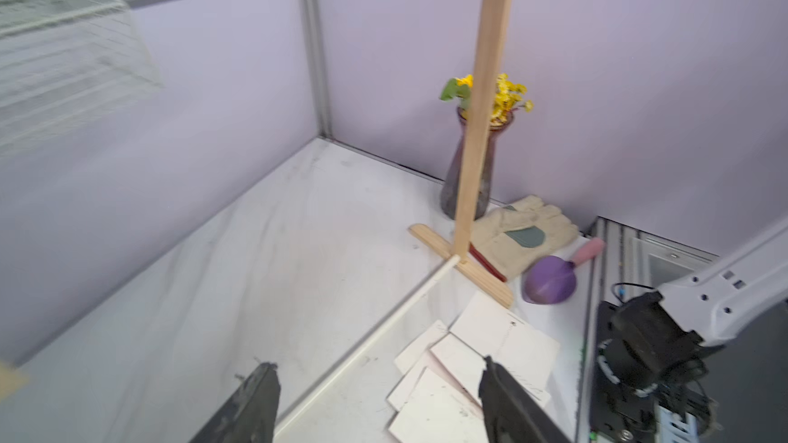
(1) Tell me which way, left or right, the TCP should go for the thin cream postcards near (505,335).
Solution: Right.
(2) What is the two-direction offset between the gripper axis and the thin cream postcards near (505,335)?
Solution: 191 millimeters right, then 296 millimeters down.
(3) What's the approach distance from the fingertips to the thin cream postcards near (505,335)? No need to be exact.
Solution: 280 millimeters.
